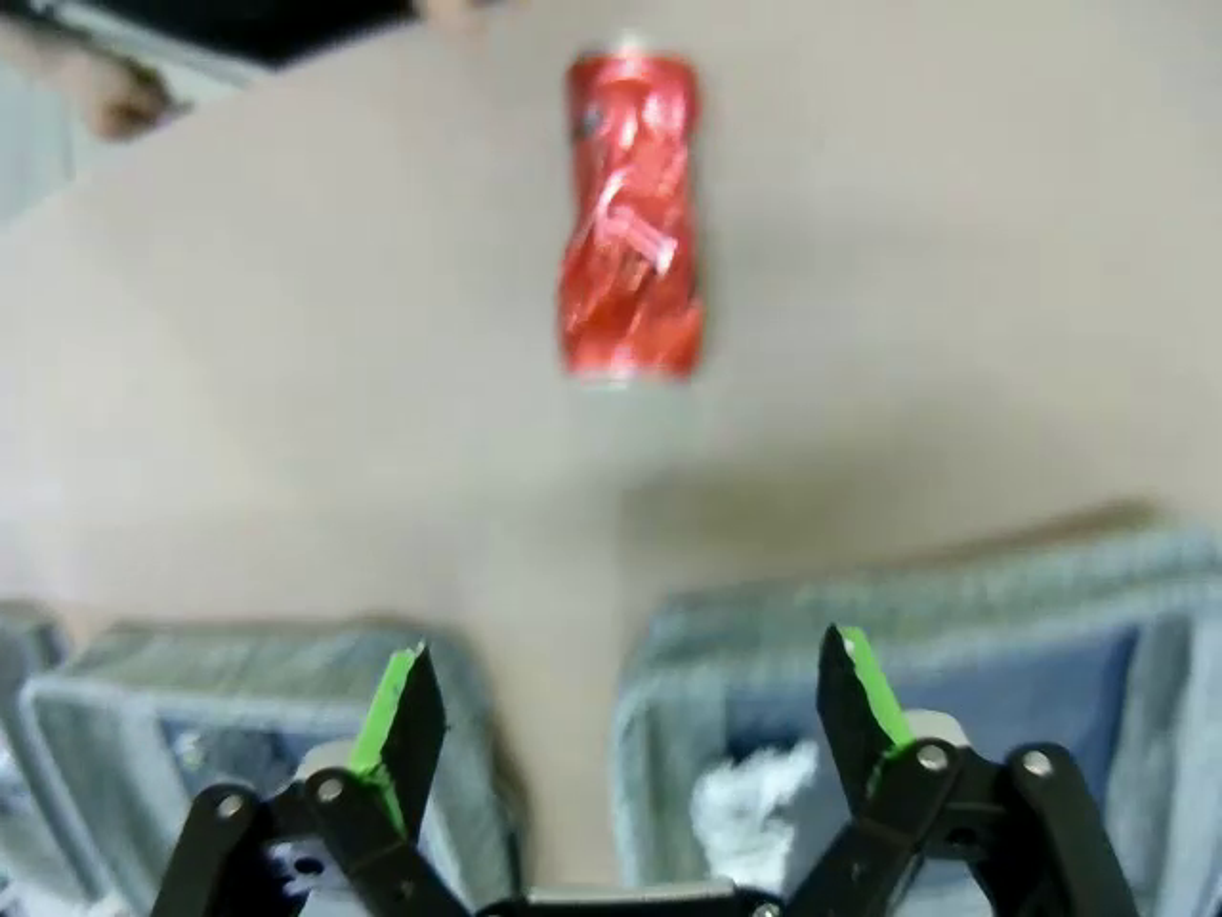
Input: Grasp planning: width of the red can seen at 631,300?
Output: 42 mm
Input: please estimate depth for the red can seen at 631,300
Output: 240 mm
